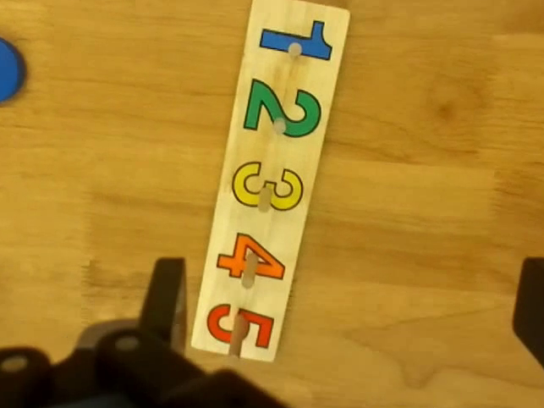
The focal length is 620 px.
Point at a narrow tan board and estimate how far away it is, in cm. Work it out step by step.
Position in the image: (286, 157)
Edges: (236, 355), (302, 0)
Size in pixels = sqrt((302 - 236)^2 + (355 - 0)^2) = 361 px
Physical size ≈ 22.0 cm
Distance from the camera = focal length * physical size / size in pixels = 620 * 22.0 / 361 = 37.8 cm
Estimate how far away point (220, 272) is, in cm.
38.6
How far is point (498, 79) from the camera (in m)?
0.349
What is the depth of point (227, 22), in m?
0.351
